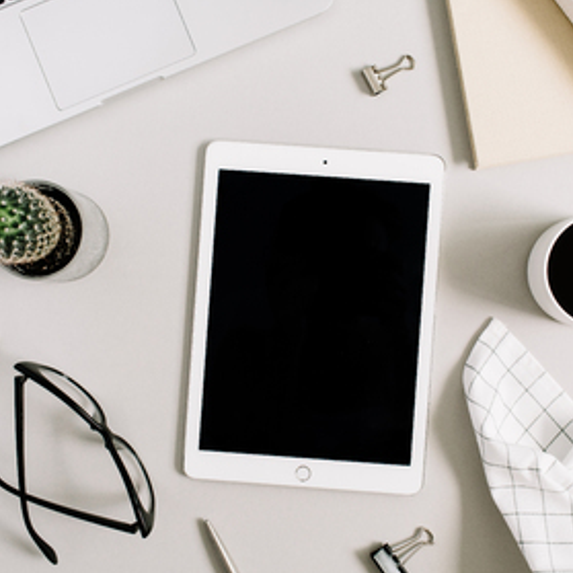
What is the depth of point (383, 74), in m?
0.558
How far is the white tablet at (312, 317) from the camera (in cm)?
56.0
